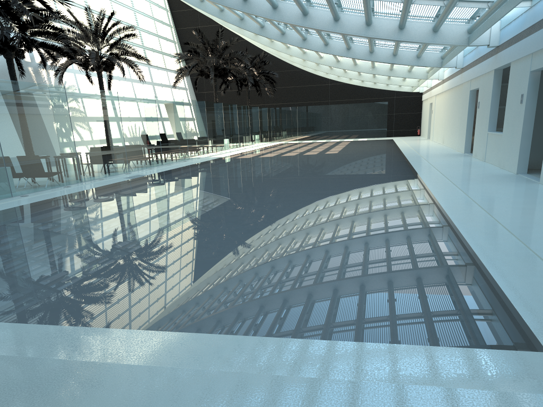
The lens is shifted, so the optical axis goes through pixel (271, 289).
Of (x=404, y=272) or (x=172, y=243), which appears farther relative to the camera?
(x=172, y=243)

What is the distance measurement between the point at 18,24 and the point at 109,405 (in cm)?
1374

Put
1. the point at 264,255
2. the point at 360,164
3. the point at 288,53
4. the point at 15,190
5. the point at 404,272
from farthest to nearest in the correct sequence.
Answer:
1. the point at 288,53
2. the point at 360,164
3. the point at 15,190
4. the point at 264,255
5. the point at 404,272

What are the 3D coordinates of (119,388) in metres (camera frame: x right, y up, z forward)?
(-0.87, -0.57, 2.64)

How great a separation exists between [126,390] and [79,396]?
0.83 feet

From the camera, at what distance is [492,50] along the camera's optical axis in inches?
548

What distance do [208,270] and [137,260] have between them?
3.33ft

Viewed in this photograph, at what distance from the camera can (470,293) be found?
3.94 meters

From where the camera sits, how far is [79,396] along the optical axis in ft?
8.48

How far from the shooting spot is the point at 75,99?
13345 millimetres

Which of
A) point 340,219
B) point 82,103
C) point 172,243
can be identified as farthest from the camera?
point 82,103

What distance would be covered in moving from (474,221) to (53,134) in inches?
437

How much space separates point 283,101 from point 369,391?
129 ft

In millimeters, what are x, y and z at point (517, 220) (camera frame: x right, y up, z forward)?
(3367, 941, 6320)

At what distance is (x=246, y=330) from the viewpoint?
3.42m

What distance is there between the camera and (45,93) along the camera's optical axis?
1215 centimetres

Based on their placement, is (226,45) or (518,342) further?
(226,45)

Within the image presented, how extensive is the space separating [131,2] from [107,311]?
34802 millimetres

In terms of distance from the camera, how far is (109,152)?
15151 millimetres

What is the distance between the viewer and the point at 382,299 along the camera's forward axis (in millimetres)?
3901

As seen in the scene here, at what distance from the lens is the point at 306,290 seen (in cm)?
420

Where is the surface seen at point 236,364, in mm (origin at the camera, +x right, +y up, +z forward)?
(-221, -472, 2891)

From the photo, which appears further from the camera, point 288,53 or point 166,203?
point 288,53
